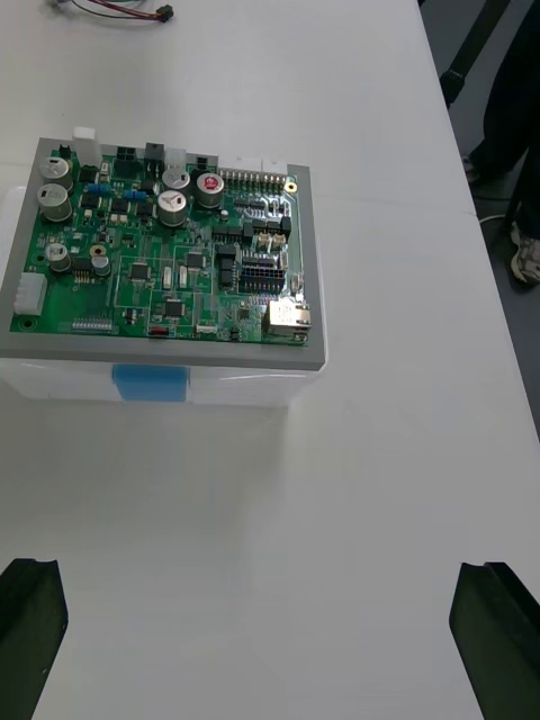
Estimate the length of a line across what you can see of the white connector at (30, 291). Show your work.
Actual size ≈ 2.4 cm
Endpoints: (26, 314), (34, 274)
Size in pixels = √((34 − 26)² + (314 − 274)²) = 41 px
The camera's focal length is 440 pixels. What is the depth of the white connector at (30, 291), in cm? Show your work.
Distance from the camera = focal length × actual size / size in pixels = 440 × 2.4 / 41 = 25.8 cm
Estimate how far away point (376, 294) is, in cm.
47.3
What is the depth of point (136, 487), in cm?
36.1
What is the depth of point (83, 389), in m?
0.348
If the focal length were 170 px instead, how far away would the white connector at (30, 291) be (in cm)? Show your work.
Distance from the camera = focal length × actual size / size in pixels = 170 × 2.4 / 41 = 10.0 cm
